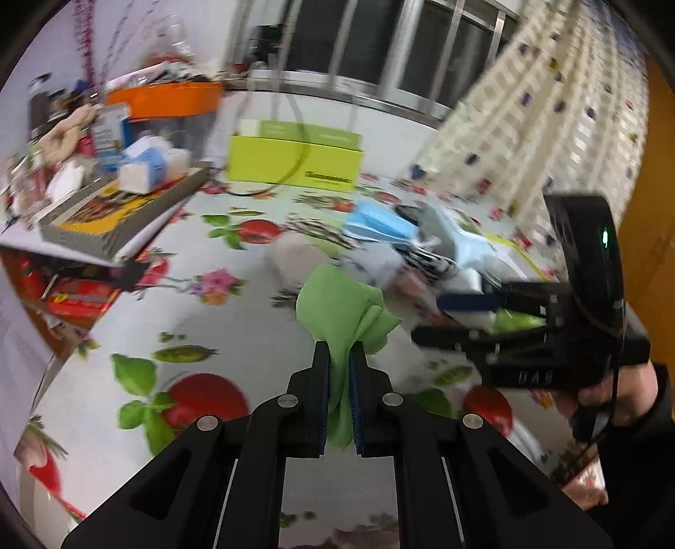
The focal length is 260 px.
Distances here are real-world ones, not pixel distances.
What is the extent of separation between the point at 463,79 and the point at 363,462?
957mm

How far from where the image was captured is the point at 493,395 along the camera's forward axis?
0.21m

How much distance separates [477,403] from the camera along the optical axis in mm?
200

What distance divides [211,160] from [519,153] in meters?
0.89

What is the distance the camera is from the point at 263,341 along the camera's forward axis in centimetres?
21.2

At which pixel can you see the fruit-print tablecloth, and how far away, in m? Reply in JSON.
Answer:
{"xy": [236, 330], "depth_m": 0.215}

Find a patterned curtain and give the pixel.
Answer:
[549, 106]

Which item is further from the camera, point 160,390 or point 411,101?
point 411,101

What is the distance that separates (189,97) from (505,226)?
82.6 cm

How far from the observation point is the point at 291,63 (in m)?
0.51

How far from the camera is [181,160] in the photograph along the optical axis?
1.335 ft

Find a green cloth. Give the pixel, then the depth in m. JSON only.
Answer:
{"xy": [342, 304], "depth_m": 0.119}

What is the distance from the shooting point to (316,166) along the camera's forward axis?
1.596 feet

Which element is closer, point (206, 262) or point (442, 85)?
point (206, 262)

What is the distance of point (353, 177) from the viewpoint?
1.691 ft

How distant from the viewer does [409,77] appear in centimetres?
56.3

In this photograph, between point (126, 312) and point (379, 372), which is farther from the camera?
point (126, 312)

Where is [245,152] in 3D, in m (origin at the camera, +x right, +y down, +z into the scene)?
(-0.177, -0.258, 0.442)

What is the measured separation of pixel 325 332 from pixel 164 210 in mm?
371

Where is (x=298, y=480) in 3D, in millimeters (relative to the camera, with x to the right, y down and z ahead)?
(-24, 127, 131)
